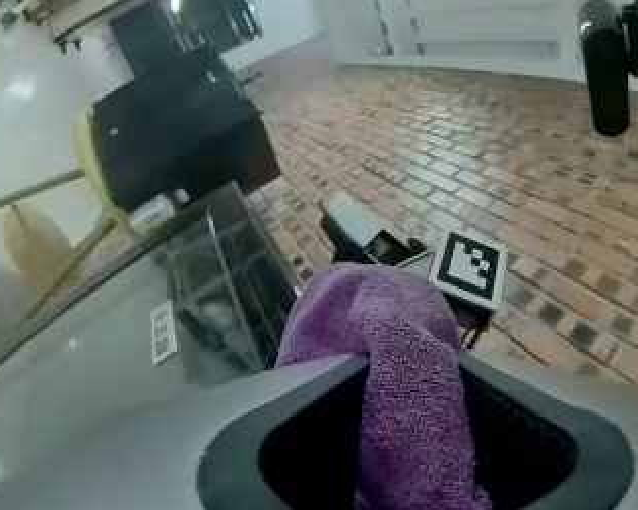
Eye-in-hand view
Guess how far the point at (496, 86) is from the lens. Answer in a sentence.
In camera coordinates, the point at (496, 86) has a depth of 116.2cm.

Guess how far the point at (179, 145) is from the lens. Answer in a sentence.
In camera coordinates, the point at (179, 145) has a depth of 83.4cm.

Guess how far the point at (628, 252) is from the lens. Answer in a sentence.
In camera coordinates, the point at (628, 252) has a depth of 43.9cm.

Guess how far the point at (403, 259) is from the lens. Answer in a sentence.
In camera coordinates, the point at (403, 259) has a depth of 26.5cm.

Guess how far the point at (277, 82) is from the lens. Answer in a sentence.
In camera coordinates, the point at (277, 82) has a depth of 314.3cm.

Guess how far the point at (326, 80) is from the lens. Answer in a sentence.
In camera coordinates, the point at (326, 80) has a depth of 242.2cm.

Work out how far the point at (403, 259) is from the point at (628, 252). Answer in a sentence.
The 3D distance between the point at (403, 259) and the point at (628, 252) comes to 58.6cm.

